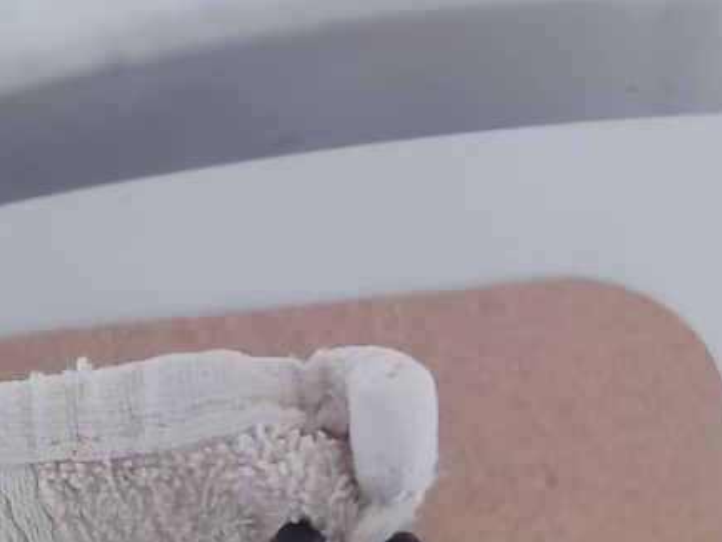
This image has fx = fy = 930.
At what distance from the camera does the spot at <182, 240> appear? Approximately 277 mm
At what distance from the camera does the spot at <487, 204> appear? Approximately 269 mm
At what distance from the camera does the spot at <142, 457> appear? Approximately 103 mm
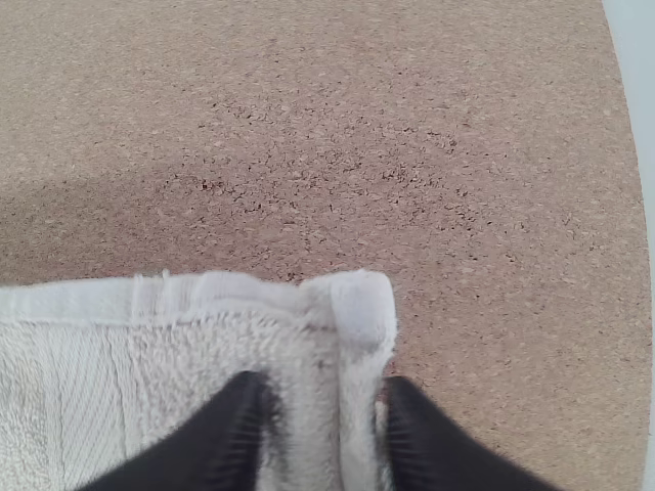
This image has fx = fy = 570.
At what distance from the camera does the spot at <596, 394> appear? Approximately 135 mm
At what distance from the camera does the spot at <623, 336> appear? Approximately 139 mm
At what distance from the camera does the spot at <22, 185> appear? Approximately 157 mm
